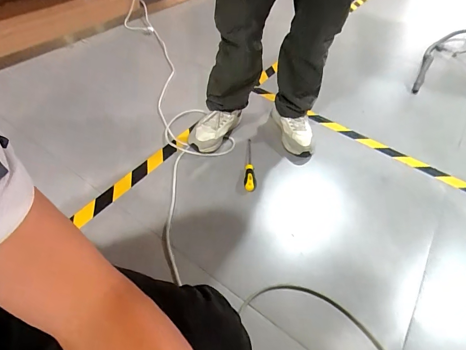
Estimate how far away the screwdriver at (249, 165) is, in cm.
108.3
